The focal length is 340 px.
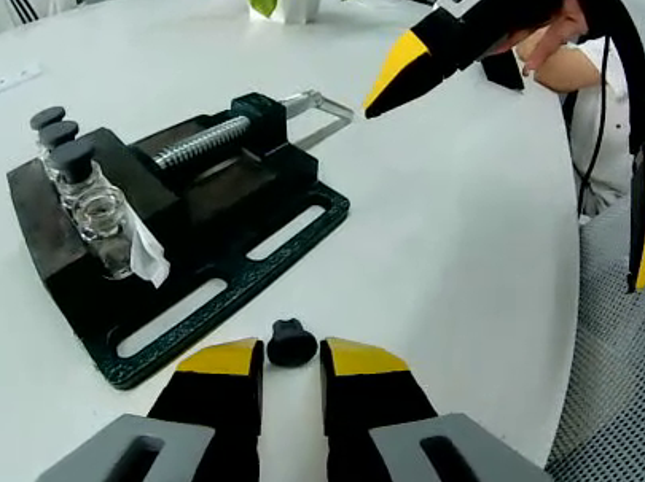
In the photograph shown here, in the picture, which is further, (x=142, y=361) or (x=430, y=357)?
(x=430, y=357)

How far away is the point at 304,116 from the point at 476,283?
0.185 metres

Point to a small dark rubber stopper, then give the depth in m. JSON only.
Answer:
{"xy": [290, 339], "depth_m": 0.120}

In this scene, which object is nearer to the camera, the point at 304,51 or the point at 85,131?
the point at 85,131

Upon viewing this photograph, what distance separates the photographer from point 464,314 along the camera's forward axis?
0.156m

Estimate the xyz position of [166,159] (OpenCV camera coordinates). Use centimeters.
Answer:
(-7.3, -3.7, 14.2)

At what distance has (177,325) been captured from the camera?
12.2cm

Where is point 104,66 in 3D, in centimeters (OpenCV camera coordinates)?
(-25.9, -20.4, 29.9)

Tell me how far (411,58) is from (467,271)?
0.116 metres

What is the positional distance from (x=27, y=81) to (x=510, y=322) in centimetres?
52.5

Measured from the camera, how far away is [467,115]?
0.334 m

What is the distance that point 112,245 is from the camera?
0.098m

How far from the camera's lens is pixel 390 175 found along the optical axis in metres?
0.225

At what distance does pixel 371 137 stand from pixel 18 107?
14.01 inches

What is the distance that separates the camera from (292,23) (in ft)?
1.682

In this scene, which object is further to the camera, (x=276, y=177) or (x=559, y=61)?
(x=559, y=61)

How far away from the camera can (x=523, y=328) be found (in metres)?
0.154

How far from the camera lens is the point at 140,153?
5.33 inches
